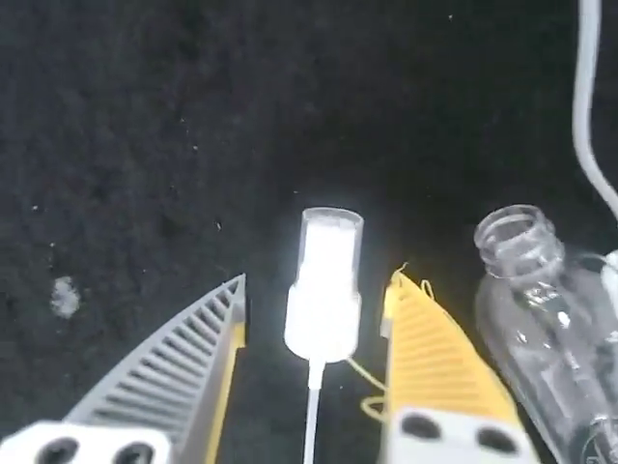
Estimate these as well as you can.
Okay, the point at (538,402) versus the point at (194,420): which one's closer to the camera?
Should be the point at (194,420).
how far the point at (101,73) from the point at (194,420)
Estimated: 9.6 centimetres.
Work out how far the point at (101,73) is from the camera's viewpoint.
It's about 12.3 centimetres away.
